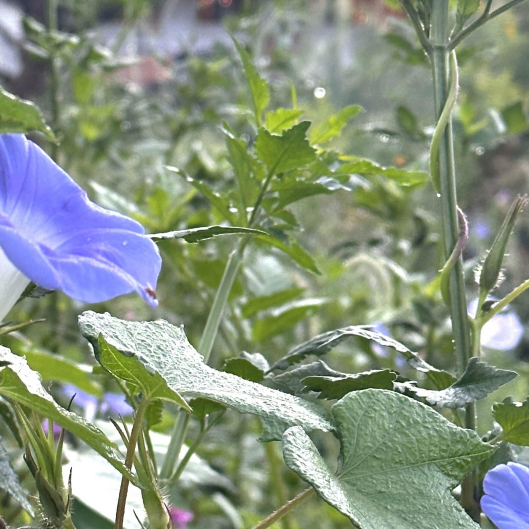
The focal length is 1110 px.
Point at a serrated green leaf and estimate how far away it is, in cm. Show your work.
Location: (196, 373)
Endpoints: (81, 317), (329, 430)
Apparent size = sqrt((329 - 81)**2 + (430 - 317)**2) = 273 px
Actual size ~ 6.6 cm
Depth = focal length * actual size / apparent size = 1110 * 6.6 / 273 = 26.8 cm
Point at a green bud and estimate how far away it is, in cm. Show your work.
Location: (499, 248)
Endpoints: (481, 296), (520, 195)
Apparent size = sqrt((520 - 481)**2 + (296 - 195)**2) = 108 px
Actual size ~ 3.1 cm
Depth = focal length * actual size / apparent size = 1110 * 3.1 / 108 = 31.9 cm
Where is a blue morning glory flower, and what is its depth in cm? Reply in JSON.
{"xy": [33, 227], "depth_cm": 29.6}
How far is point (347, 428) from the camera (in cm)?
27.2
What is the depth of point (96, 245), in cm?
28.4
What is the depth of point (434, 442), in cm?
26.7
